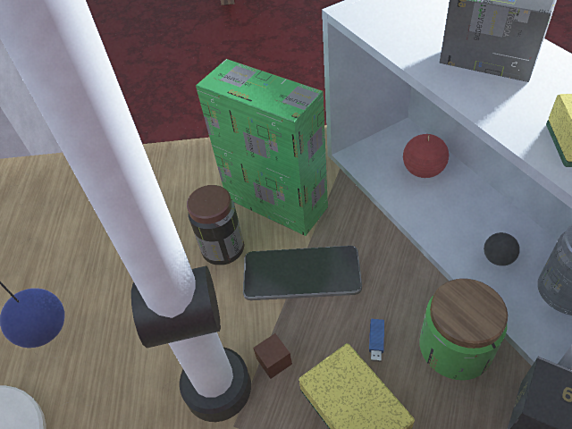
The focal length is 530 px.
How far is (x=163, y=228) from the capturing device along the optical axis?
0.376 meters

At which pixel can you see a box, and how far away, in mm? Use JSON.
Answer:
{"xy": [267, 143], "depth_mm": 649}

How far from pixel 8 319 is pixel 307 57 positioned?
6.664 feet

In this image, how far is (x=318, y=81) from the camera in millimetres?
2204

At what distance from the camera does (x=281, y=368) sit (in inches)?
24.61

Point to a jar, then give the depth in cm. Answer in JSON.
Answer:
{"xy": [215, 224], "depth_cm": 66.6}

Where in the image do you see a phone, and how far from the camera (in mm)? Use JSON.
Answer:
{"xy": [302, 273], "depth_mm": 706}

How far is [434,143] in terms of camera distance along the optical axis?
751 mm

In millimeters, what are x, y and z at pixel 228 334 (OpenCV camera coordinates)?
(-73, 153, 668)

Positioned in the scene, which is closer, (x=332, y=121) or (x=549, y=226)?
(x=549, y=226)

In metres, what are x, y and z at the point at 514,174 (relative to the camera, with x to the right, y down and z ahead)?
(0.310, -0.054, 0.715)

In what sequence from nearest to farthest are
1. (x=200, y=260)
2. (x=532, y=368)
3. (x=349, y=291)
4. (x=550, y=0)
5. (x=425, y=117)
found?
(x=550, y=0) < (x=532, y=368) < (x=349, y=291) < (x=200, y=260) < (x=425, y=117)

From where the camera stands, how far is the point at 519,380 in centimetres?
59.8

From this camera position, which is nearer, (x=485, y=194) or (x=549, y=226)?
(x=549, y=226)

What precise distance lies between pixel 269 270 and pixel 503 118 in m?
0.354

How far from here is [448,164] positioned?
2.635 ft

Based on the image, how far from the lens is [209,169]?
0.860 m

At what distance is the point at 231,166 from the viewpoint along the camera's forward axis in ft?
2.418

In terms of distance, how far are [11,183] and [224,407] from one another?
56.3 centimetres

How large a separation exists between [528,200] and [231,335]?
1.433ft
